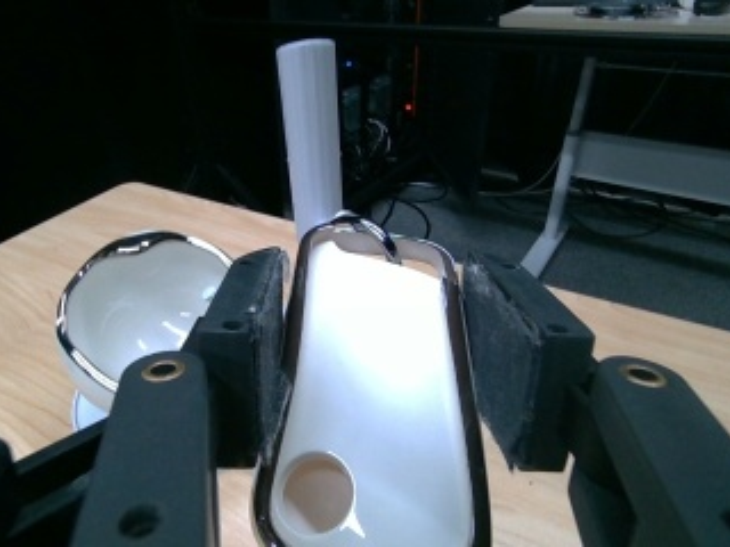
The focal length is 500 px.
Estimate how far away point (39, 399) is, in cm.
39.7
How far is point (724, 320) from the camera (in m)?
1.355
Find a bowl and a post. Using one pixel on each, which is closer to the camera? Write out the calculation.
Bowl: pixel (128, 301), depth ≈ 36.2 cm
Post: pixel (311, 126), depth ≈ 17.9 cm
Depths: 17.9 < 36.2
Closer to the camera: post
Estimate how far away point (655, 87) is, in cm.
154.4
